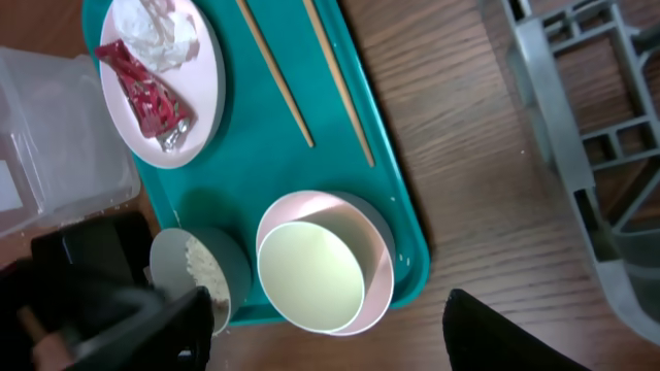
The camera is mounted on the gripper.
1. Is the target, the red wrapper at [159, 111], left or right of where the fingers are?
Going by the photo, left.
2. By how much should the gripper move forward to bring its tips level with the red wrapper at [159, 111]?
27 cm forward.
